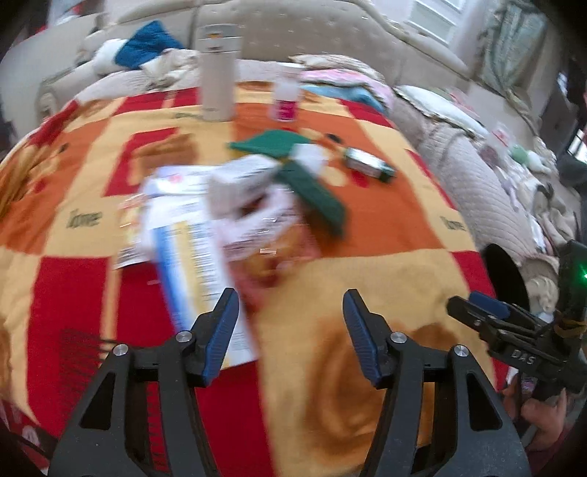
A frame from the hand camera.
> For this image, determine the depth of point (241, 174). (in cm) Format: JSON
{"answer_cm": 17.5}
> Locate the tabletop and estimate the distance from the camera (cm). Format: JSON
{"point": [367, 279], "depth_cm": 20.6}
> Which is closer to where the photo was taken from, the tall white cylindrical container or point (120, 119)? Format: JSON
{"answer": "tall white cylindrical container"}
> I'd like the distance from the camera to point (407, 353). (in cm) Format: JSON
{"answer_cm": 6.7}
